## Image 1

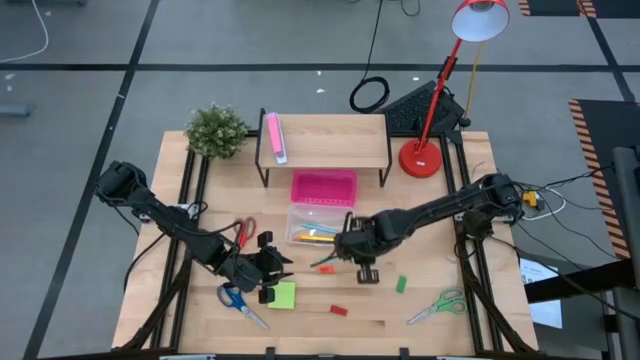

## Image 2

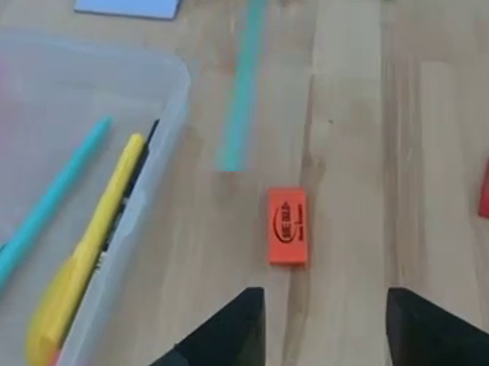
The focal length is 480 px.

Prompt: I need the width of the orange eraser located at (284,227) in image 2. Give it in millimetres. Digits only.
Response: 19

